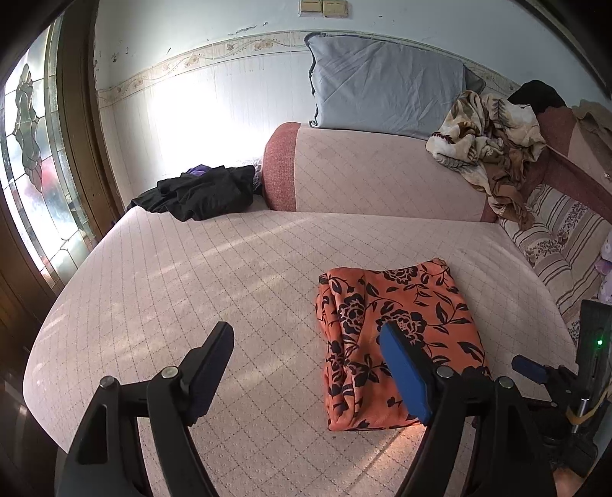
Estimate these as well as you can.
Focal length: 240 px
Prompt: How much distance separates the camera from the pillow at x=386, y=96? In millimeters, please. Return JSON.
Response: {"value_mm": 725}

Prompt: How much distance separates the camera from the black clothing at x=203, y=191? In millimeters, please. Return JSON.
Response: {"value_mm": 634}

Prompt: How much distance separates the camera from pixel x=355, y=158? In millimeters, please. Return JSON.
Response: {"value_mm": 744}

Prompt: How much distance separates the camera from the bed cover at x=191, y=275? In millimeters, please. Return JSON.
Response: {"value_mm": 470}

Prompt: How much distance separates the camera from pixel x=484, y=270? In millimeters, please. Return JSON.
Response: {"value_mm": 480}

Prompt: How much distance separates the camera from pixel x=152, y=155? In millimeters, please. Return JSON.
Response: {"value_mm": 868}

